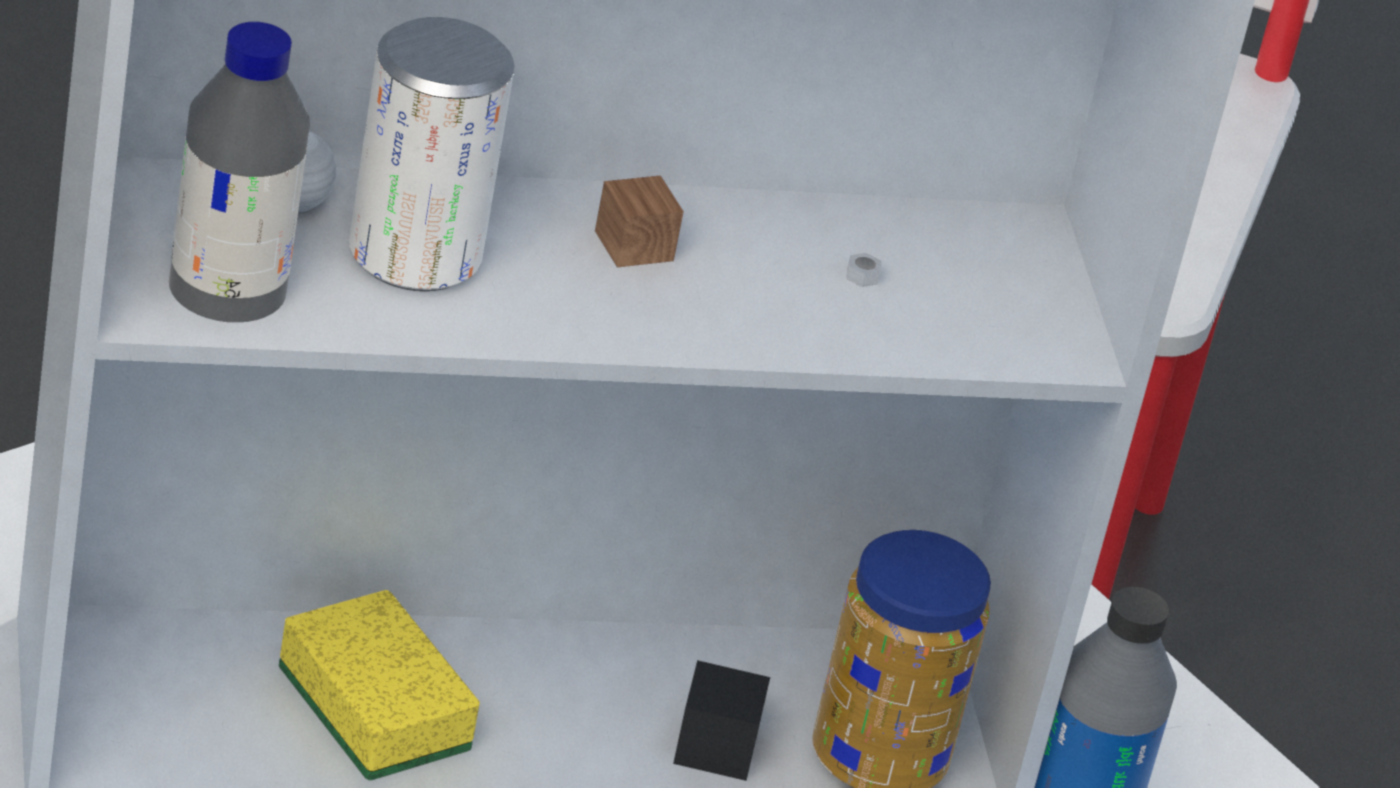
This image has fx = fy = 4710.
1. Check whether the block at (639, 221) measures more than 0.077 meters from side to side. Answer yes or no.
No
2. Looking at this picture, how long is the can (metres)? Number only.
0.13
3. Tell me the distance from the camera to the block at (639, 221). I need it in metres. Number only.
2.32
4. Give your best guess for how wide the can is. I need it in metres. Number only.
0.07
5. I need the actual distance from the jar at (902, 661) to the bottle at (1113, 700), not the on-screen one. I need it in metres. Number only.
0.11
